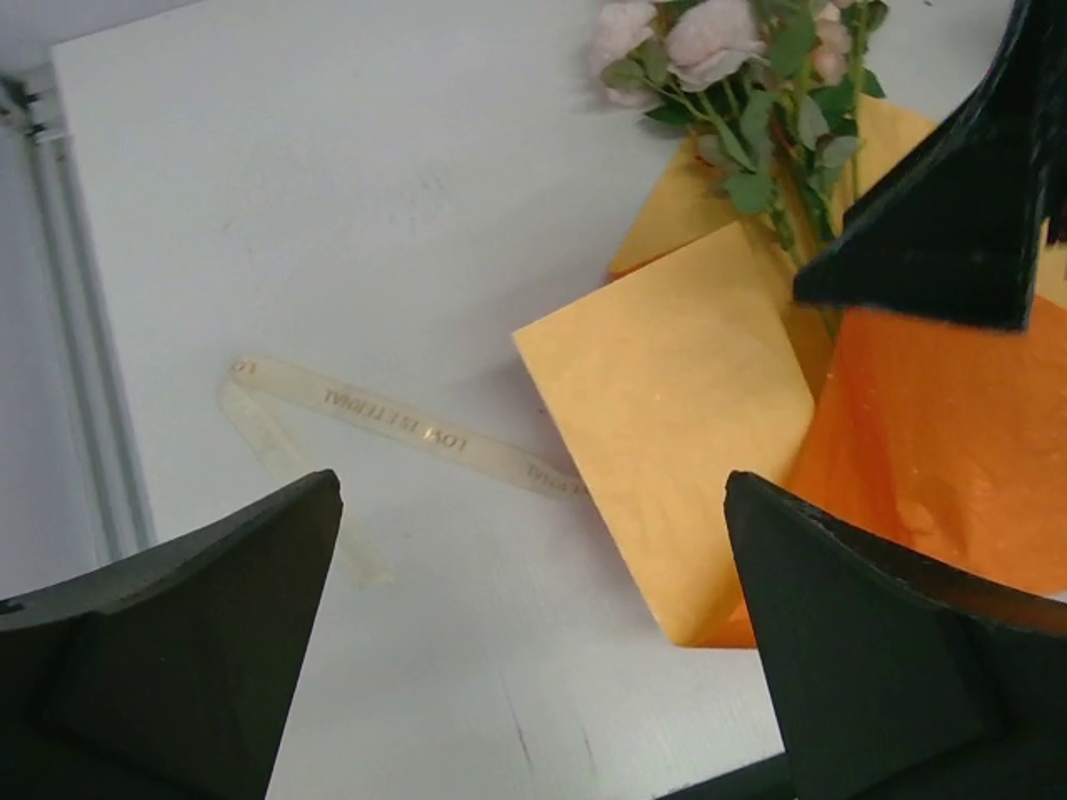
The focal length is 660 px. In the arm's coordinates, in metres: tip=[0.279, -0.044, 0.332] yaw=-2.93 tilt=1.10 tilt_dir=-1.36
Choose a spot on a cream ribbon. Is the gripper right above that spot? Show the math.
Cream ribbon: pixel (302, 387)
Spot straight below the gripper: (538, 532)
Gap right in the picture ≈ -0.173 m
Gap up in the picture ≈ 0.106 m
Picture right, in the arm's axes = (cos(yaw), sin(yaw)) = (cos(-2.93), sin(-2.93)) = (-0.978, -0.210)
Picture up, in the arm's axes = (-sin(yaw), cos(yaw)) = (0.210, -0.978)
Move = gap right × picture right + gap up × picture up = -0.173 × (-0.978, -0.210) + 0.106 × (0.210, -0.978) = (0.191, -0.067) m
Target = tip + move = (0.279, -0.044) + (0.191, -0.067) = (0.470, -0.111) m
Distance to move = √(0.191² + (-0.067)²) = 0.202 m
Lined up (within 0.02 m)? 0.202 ≥ 0.02, so no
